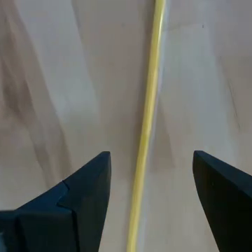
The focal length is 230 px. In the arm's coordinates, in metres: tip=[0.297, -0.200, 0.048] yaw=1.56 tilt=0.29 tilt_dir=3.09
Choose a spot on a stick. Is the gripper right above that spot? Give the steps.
Stick: pixel (148, 111)
Spot straight below the gripper: (149, 145)
Gap right in the picture ≈ 0.000 m
Gap up in the picture ≈ 0.024 m
Picture right, in the arm's axes = (cos(yaw), sin(yaw)) = (cos(1.56), sin(1.56)) = (0.011, 1.000)
Picture up, in the arm's axes = (-sin(yaw), cos(yaw)) = (-1.000, 0.011)
Move = gap right × picture right + gap up × picture up = 0.000 × (0.011, 1.000) + 0.024 × (-1.000, 0.011) = (-0.024, 0.000) m
New position = tip + move = (0.297, -0.200) + (-0.024, 0.000) = (0.273, -0.200) m
Distance to move = √((-0.024)² + 0.000²) = 0.024 m
Lined up (within 0.02 m)? 0.024 ≥ 0.02, so no
